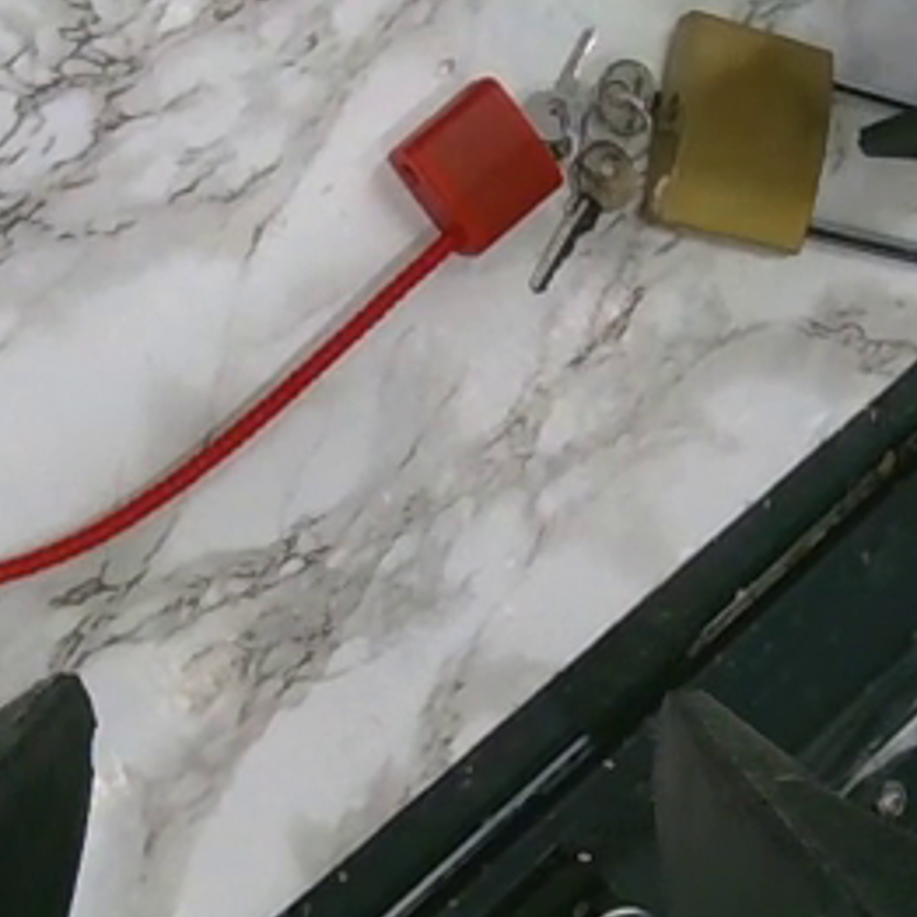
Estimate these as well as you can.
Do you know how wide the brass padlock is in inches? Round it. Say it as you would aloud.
Two inches

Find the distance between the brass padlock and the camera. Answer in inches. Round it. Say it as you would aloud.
Fourteen inches

